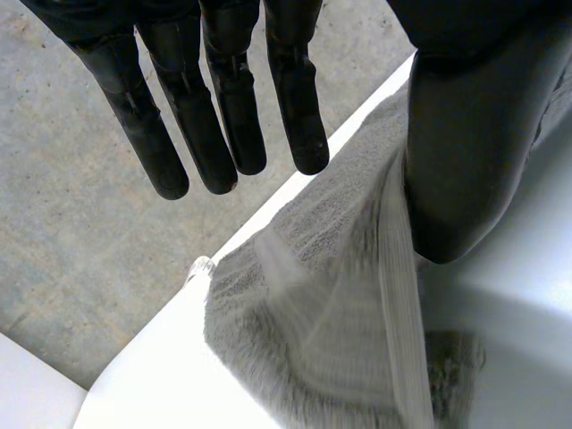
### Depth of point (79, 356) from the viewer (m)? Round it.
Close to 0.52 m.

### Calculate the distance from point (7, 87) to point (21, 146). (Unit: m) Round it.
Best guess: 0.08 m.

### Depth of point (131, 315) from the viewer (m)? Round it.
Somewhere near 0.54 m.

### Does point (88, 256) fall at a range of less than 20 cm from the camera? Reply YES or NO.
NO

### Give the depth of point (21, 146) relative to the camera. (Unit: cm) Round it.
48 cm from the camera.

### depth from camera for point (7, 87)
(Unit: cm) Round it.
47 cm.

